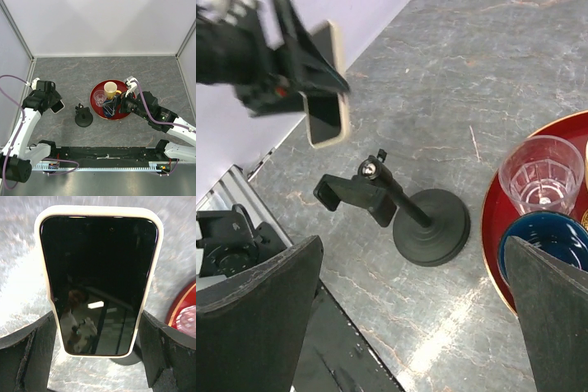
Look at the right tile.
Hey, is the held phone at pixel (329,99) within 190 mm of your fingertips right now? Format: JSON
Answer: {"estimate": false}
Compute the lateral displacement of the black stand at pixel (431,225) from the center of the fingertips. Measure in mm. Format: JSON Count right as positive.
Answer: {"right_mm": 22}
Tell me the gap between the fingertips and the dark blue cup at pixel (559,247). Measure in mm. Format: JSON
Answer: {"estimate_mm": 269}
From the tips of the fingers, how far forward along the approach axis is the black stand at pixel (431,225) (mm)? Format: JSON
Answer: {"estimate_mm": 174}
